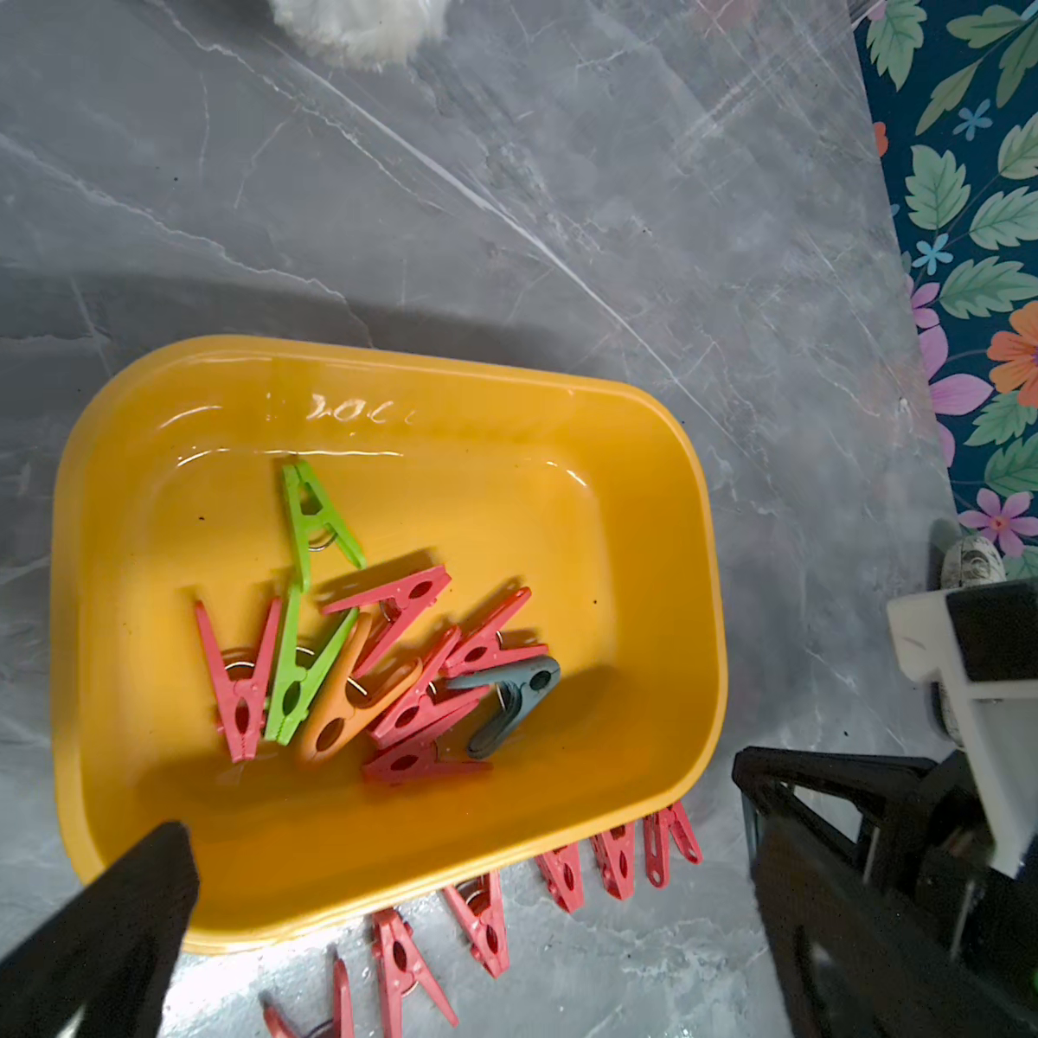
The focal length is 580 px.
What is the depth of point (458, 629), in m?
0.254
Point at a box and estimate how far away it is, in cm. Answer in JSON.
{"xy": [402, 364], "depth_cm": 19.9}
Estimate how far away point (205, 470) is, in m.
0.224
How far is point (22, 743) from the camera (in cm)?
19.1
